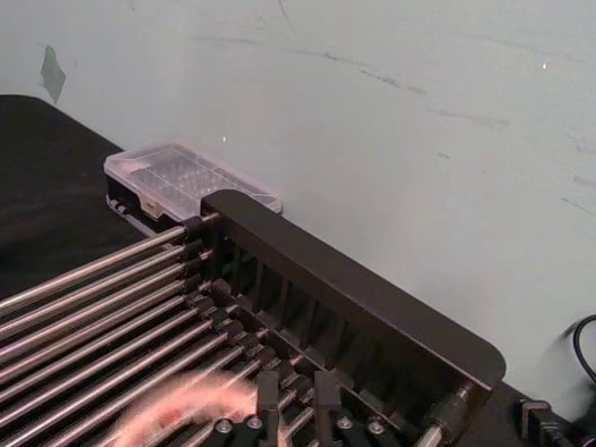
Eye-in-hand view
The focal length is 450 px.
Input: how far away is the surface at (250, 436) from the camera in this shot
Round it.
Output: 15 cm
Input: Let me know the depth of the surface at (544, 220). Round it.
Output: 27 cm
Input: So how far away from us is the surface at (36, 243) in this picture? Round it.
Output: 38 cm
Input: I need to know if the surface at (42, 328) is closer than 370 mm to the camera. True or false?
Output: true
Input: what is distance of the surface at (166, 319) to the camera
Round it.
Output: 32 cm
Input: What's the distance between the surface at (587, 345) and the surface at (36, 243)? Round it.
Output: 43 cm
